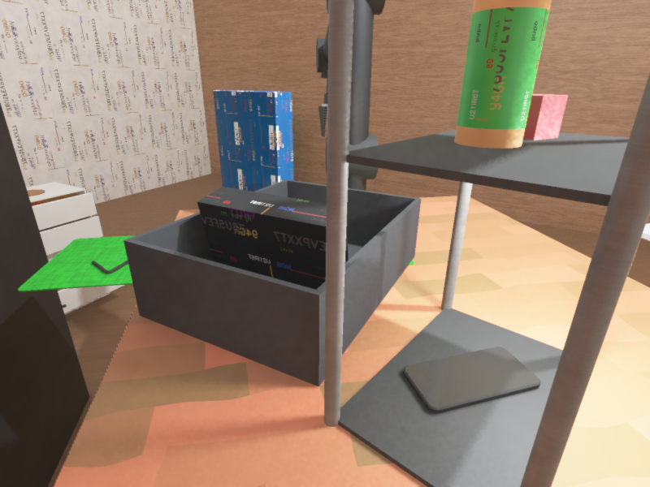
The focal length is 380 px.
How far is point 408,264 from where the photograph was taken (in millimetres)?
721

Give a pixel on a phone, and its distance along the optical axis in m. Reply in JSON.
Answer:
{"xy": [469, 379], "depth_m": 0.430}

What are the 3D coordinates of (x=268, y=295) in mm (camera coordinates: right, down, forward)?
(-62, 57, 420)

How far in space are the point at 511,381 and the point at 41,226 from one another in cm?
162.3

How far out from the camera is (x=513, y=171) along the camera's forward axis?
233 millimetres

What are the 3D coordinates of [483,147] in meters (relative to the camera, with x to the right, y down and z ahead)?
(0.133, -0.081, 0.319)

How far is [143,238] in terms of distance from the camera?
53.1cm

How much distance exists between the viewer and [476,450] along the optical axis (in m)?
0.356

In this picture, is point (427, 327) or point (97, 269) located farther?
point (97, 269)

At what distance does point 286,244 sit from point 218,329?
0.461 feet

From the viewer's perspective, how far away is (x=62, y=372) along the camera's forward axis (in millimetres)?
1045

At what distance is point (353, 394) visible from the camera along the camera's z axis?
0.425m

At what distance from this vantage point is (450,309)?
1.893ft

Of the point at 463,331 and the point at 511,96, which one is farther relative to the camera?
the point at 463,331

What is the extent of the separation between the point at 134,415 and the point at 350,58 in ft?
1.305

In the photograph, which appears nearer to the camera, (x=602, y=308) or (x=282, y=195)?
(x=602, y=308)

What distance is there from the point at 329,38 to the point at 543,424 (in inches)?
11.14

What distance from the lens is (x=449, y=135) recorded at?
388 mm

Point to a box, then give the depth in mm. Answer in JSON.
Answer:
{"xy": [254, 137], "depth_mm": 851}
